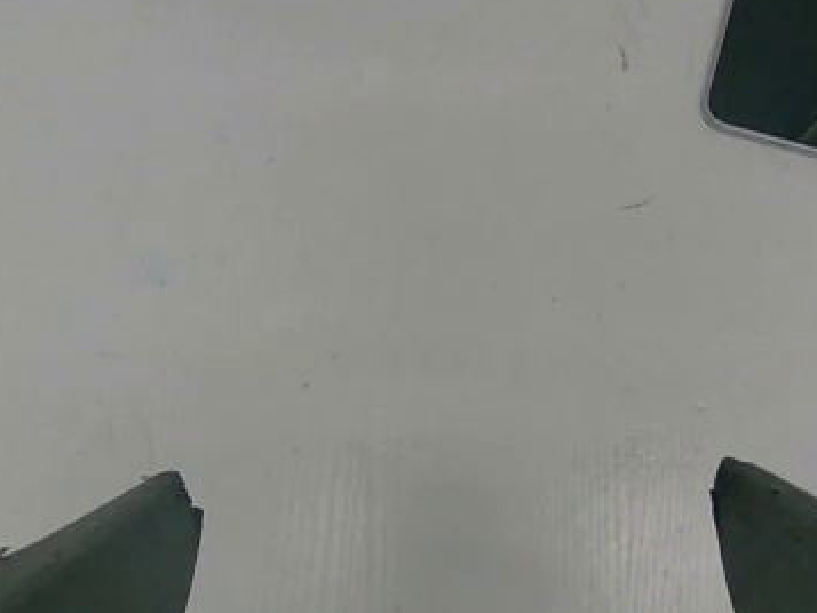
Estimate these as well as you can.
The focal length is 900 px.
the phone depth along approach from the jaw tips = 10.8 inches
TCP lateral offset to the phone = right: 5.9 inches
